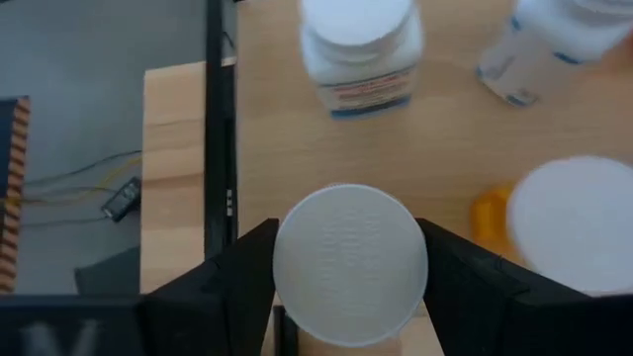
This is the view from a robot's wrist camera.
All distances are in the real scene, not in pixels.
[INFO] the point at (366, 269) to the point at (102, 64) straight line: 180 centimeters
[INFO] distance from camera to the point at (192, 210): 36 centimeters
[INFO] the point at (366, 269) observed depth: 9 centimeters
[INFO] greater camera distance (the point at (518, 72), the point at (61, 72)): the point at (61, 72)
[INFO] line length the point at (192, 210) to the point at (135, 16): 152 centimeters
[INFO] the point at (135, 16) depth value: 146 centimeters
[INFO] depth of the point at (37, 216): 144 centimeters
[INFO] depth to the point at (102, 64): 146 centimeters
